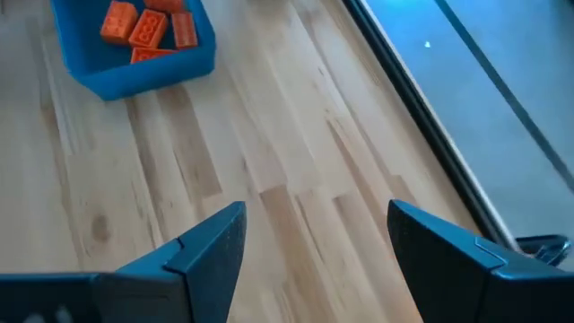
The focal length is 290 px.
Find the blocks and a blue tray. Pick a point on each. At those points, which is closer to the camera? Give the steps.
Blocks: at (143, 26), depth: about 44.2 cm
Blue tray: at (161, 66), depth: about 38.9 cm
Compare the depths: 38.9 < 44.2
Closer to the camera: blue tray
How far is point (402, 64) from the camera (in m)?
0.500
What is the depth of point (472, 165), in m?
1.480
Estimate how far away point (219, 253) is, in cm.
7.7
